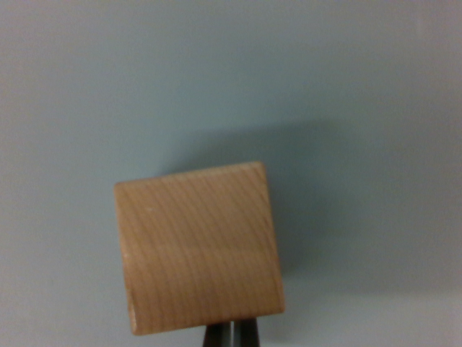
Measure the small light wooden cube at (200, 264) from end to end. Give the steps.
Physical size ≈ 4.2 cm
Endpoints: (186, 172), (209, 324)
Size in pixels = √((209 − 186)² + (324 − 172)²) = 154 px
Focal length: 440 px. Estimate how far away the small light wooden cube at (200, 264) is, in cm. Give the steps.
Distance from the camera = focal length × physical size ÷ size in pixels = 440 × 4.2 ÷ 154 = 12.0 cm
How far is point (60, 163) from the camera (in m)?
0.17
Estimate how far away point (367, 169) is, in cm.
16.8
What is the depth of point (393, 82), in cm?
16.9
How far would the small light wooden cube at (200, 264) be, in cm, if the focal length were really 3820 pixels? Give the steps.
Distance from the camera = focal length × physical size ÷ size in pixels = 3820 × 4.2 ÷ 154 = 104.2 cm
